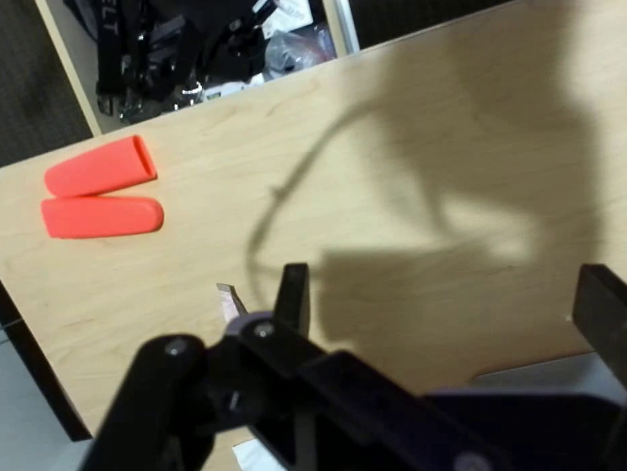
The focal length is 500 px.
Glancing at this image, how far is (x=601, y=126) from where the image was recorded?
0.428 m

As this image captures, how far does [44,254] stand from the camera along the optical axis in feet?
1.835

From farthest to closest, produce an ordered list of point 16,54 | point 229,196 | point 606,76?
point 16,54 → point 229,196 → point 606,76

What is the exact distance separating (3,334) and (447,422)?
5.627 feet

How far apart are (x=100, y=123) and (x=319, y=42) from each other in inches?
11.23

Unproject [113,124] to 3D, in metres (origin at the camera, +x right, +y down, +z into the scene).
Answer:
(-0.250, -0.140, 0.645)

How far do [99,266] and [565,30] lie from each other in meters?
0.512

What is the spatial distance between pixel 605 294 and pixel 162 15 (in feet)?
1.925

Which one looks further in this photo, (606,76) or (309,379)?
(606,76)

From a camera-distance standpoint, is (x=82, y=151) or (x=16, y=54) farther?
(x=16, y=54)

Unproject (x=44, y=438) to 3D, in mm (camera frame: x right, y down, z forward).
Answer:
(-787, 598, 1529)

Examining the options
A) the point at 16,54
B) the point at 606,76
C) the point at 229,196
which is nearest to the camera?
the point at 606,76

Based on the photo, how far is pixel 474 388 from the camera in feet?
1.741

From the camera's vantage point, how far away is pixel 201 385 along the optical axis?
0.353 ft

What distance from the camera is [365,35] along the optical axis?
3.822 ft

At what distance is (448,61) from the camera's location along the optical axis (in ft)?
1.402

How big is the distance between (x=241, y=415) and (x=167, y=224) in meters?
0.430

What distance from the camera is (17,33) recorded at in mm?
1271

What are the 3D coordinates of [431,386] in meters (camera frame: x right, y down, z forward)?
(0.134, 0.171, 0.553)

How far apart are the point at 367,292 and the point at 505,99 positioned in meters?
0.233

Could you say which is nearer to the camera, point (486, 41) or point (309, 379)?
point (309, 379)

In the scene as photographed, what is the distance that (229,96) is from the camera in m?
0.467

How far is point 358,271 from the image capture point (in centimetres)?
51.3
